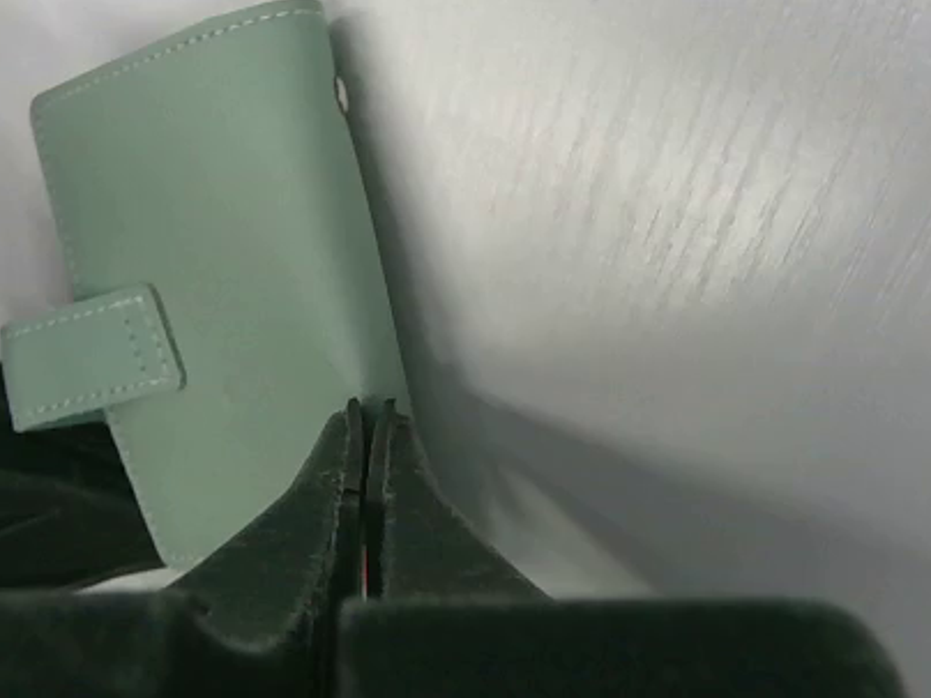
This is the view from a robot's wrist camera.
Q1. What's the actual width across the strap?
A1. about 2.1 cm

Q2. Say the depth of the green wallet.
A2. about 16.6 cm

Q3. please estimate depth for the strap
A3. about 17.8 cm

